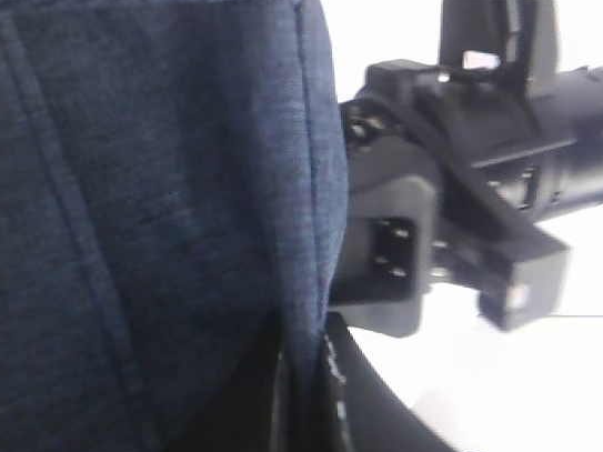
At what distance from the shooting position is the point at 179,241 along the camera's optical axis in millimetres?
118

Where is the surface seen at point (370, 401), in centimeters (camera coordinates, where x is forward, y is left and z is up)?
(8.3, -1.0, -2.6)

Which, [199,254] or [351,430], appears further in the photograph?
[199,254]

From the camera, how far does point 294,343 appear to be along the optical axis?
0.102 metres

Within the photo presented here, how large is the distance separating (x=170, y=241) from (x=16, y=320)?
0.033m

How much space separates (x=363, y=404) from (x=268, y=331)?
0.093 feet

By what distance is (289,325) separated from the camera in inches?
4.17

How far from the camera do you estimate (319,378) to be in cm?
9.6

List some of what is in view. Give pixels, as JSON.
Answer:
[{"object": "fabric", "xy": [103, 182]}]

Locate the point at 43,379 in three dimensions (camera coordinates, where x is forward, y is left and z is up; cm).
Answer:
(11.3, 5.3, -3.1)

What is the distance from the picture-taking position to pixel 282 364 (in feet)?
0.309

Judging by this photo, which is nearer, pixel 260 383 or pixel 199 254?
pixel 260 383

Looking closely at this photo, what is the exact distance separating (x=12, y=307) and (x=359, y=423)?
73 mm

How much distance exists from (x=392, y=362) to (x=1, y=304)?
508 millimetres

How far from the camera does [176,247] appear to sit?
0.118m

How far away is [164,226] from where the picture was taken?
0.117 metres

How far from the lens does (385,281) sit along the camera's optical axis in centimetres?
16.5
